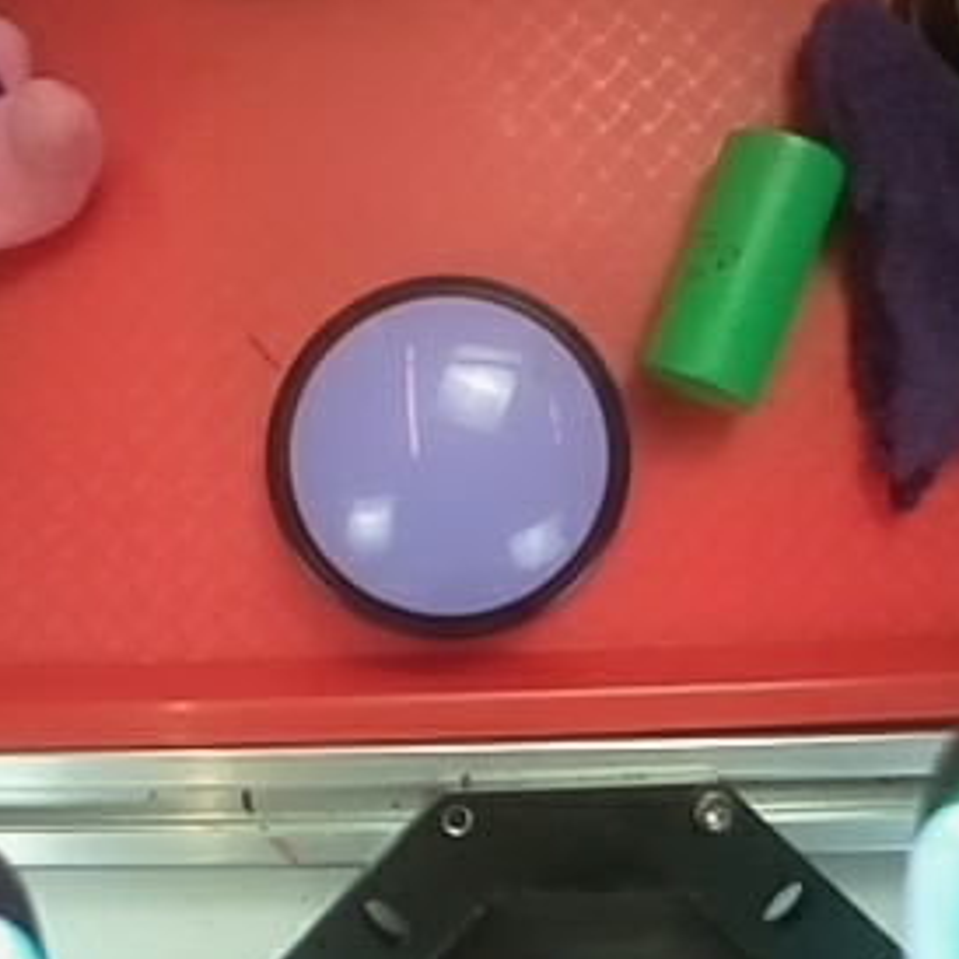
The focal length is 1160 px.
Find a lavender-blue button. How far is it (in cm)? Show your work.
Position in the image: (453, 449)
Endpoints: (322, 328), (575, 580)
Apparent span = sqrt((575 - 322)^2 + (580 - 328)^2) = 357 px
Real span ≈ 8.0 cm
Distance from the camera = focal length * real span / apparent span = 1160 * 8.0 / 357 = 26.0 cm
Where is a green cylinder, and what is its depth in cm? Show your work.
Position in the image: (740, 264)
Endpoints: (694, 397), (794, 135)
Apparent span = sqrt((794 - 694)^2 + (397 - 135)^2) = 280 px
Real span ≈ 6.3 cm
Distance from the camera = focal length * real span / apparent span = 1160 * 6.3 / 280 = 26.1 cm
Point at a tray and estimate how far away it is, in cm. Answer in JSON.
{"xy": [481, 649], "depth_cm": 28.0}
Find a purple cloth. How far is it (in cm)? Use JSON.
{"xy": [939, 236], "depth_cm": 26.7}
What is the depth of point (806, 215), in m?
0.262
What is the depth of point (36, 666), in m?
0.279
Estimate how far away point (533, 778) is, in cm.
27.3
